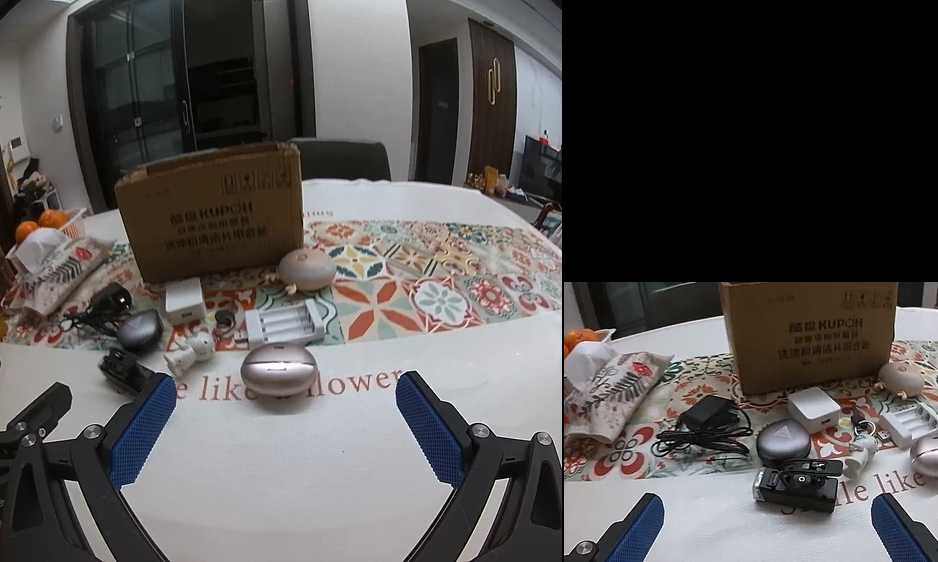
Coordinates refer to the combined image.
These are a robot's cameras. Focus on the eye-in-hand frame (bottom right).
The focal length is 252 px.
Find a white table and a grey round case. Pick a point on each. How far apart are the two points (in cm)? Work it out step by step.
White table: at (770, 554), depth ~ 17.7 cm
Grey round case: at (784, 438), depth ~ 23.7 cm
Difference across the image ~ 8.9 cm
Depth difference = 23.7 - 17.7 = 6.0 cm
Distance = sqrt(difference across the image**2 + depth difference**2) = sqrt(8.9**2 + 6.0**2) = 10.7 cm
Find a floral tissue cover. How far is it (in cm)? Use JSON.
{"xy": [606, 399], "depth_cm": 28.0}
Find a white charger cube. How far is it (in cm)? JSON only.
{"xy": [814, 407], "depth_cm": 27.5}
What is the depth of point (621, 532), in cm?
7.4
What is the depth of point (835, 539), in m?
0.181
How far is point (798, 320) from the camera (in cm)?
27.8
